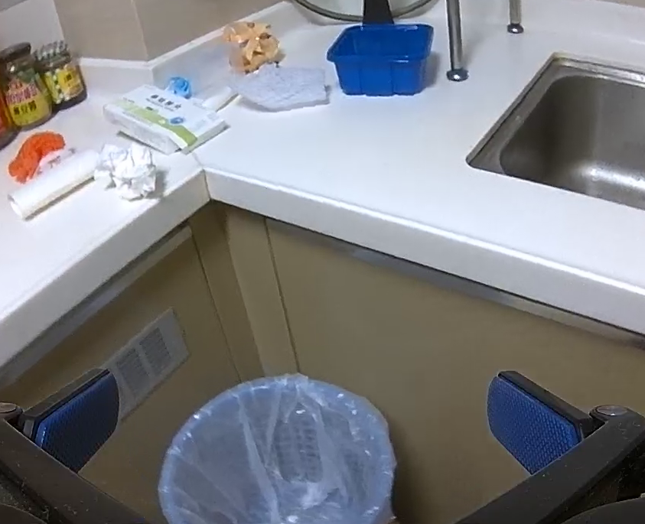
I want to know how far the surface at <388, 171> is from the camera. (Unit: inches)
21.0
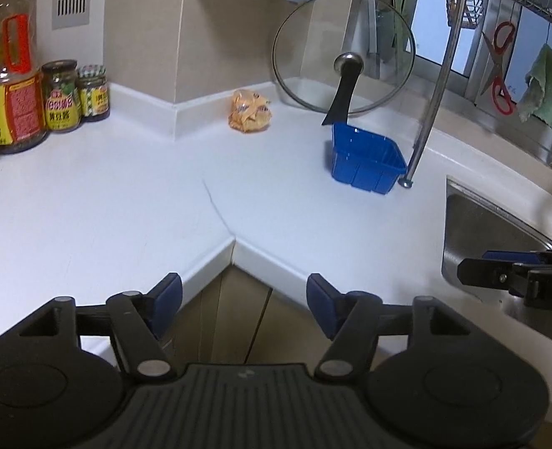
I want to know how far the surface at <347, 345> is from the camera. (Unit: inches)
3.0
